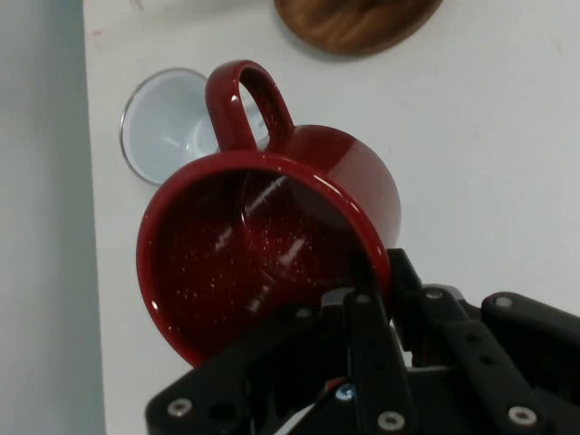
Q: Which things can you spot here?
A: Red mug, white cup, brown wooden object, black gripper
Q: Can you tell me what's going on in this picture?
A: A black robotic gripper is at the rim of a shiny red mug, above a white surface. Behind the mug's handle is a small white cup, and part of a rounded brown wooden object shows at the top edge.
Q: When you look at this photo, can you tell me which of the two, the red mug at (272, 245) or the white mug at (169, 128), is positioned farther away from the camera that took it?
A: the white mug
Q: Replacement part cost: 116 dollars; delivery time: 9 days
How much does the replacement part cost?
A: 116 dollars
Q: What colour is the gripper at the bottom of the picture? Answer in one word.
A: Black
